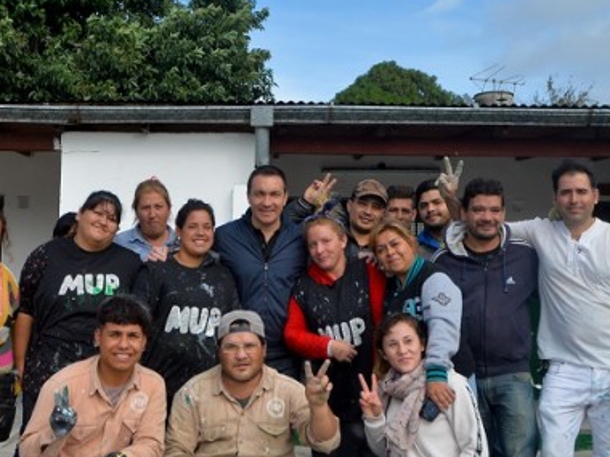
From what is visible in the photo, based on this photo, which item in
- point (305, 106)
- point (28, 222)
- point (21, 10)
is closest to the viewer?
point (305, 106)

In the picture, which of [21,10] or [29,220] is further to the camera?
[21,10]

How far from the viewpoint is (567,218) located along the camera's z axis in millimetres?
4176

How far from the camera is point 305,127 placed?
758 cm

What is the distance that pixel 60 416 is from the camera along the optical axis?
3.19 meters

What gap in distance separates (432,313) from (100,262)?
5.12 feet

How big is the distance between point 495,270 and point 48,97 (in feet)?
32.2

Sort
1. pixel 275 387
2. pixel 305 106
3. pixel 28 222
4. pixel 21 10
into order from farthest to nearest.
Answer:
1. pixel 21 10
2. pixel 28 222
3. pixel 305 106
4. pixel 275 387

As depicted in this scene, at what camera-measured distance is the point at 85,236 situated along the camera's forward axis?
3.91 meters

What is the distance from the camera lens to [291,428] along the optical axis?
3.65 meters

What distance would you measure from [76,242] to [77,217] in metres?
0.42

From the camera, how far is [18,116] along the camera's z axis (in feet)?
22.7

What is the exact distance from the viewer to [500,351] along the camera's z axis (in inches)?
161

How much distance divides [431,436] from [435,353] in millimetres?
358

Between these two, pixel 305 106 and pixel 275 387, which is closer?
pixel 275 387

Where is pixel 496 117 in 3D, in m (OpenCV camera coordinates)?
(1.59, -0.93, 7.24)

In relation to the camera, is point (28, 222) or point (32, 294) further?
point (28, 222)

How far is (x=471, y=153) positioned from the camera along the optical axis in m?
7.95

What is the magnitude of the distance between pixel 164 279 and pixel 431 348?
1.25 meters

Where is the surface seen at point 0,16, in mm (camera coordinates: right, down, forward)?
(-4868, -3407, 12951)

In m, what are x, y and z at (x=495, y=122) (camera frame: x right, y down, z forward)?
(1.59, -0.89, 7.27)

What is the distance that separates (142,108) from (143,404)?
4.01 meters

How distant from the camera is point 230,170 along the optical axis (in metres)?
7.51
